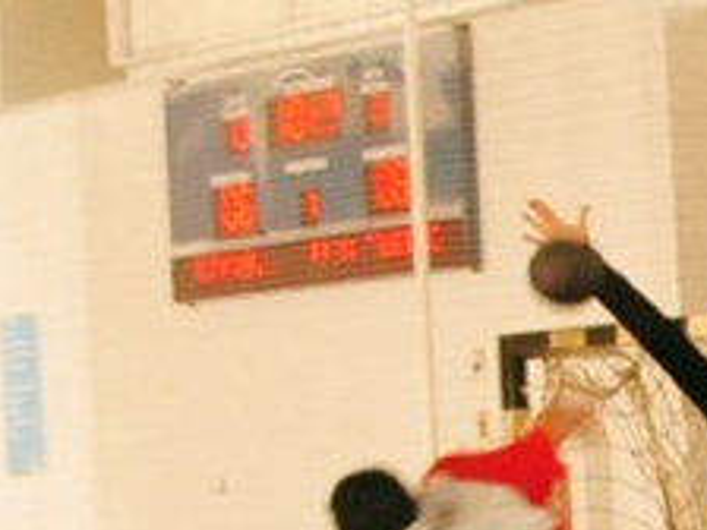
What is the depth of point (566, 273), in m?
9.078
